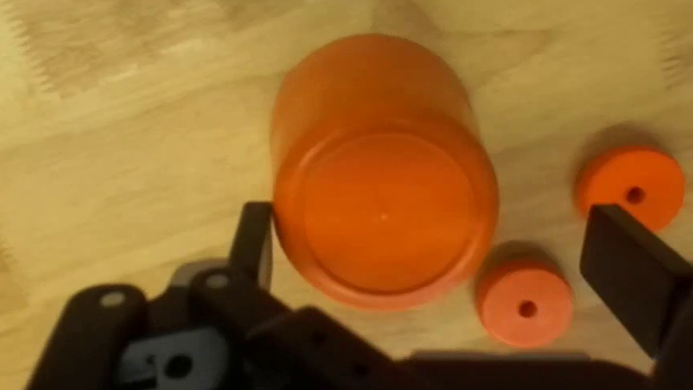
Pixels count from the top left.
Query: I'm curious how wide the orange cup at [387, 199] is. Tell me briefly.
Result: That'd be about 5.7 cm.
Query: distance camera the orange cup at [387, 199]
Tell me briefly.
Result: Maybe 15.4 cm.
